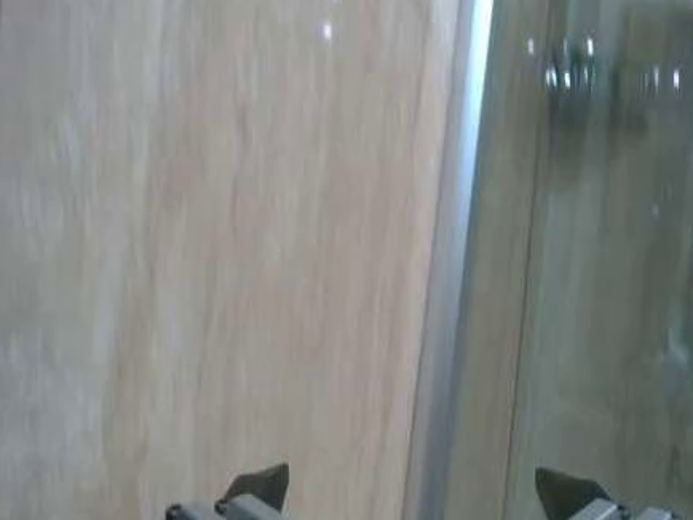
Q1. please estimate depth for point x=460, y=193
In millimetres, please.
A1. Its depth is about 574 mm.

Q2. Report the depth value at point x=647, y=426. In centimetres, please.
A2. Looks like 48.4 cm.

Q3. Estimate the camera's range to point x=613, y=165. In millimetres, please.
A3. The depth is 529 mm.

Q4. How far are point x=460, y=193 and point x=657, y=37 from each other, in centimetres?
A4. That's roughly 23.4 cm.

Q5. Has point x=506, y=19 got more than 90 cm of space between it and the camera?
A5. Nope.

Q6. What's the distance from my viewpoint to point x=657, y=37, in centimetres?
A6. I'd estimate 52.7 cm.

